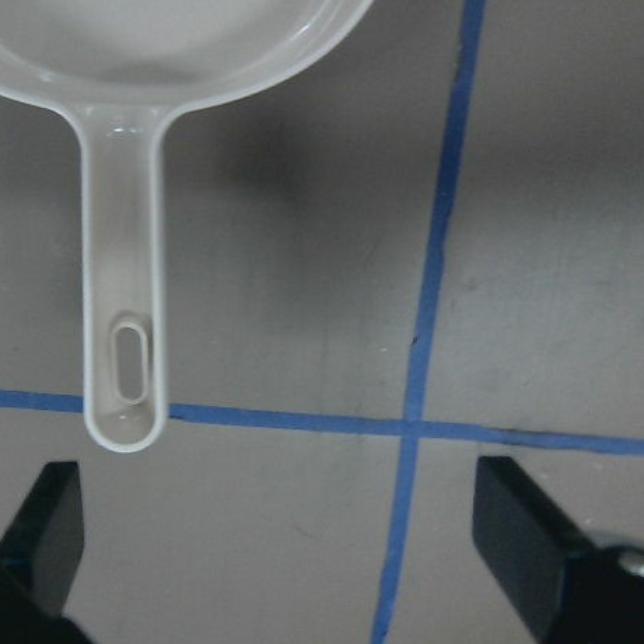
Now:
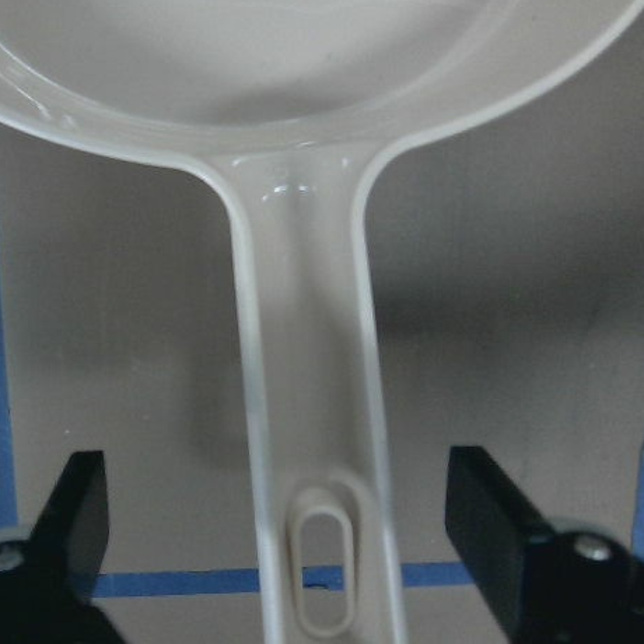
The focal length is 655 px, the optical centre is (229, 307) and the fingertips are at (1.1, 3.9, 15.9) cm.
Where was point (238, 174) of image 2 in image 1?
[88, 118]
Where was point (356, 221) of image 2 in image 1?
[151, 159]
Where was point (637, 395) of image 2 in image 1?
[408, 307]
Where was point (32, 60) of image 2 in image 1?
out of view
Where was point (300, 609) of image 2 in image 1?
[114, 384]
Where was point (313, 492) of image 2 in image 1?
[125, 317]
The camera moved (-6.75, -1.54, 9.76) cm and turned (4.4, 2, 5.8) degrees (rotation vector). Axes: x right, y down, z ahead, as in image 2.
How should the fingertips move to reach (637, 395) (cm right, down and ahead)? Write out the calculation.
Match in image 1: (408, 307)
Lens distortion: small
Corrected for the turn = (408, 307) rotated by (-4.4, -2, -5.8) degrees = (386, 340)
Parallax in x = 386 - 637 = -251 px
Pixels from centre = 386 - 229 = 157 px
Depth = (focal length * move right - pixels from centre * move ahead) / parallax = (655 * (-6.75) - 157 * 9.76) / (-251) = (-4421.25 - 1532.32) / (-251) = -5953.57 / (-251) = 23.7 cm
Right of the camera = (x - centre x) * depth / focal length = (637 - 229) * 23.7 / 655 = 14.8 cm
Down from the camera = (y - centre y) * depth / focal length = (395 - 307) * 23.7 / 655 = 3.2 cm
From the fingertips = (right, down, depth) - fingertips = (14.8, 3.2, 23.7) - (1.1, 3.9, 15.9) = (13.7, -0.7, 7.8) cm
Between the fingers? no
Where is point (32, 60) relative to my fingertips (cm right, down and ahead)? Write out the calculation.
Match in image 1: out of view, so can't triangulate
Depth: about 19.5 cm
Right of the camera = (x - centre x) * depth / focal length = (32 - 229) * 19.5 / 655 = -5.9 cm
Down from the camera = (y - centre y) * depth / focal length = (60 - 307) * 19.5 / 655 = -7.4 cm
From the fingertips = (right, down, depth) - fingertips = (-5.9, -7.4, 19.5) - (1.1, 3.9, 15.9) = (-7.0, -11.3, 3.6) cm
Between the fingers? no
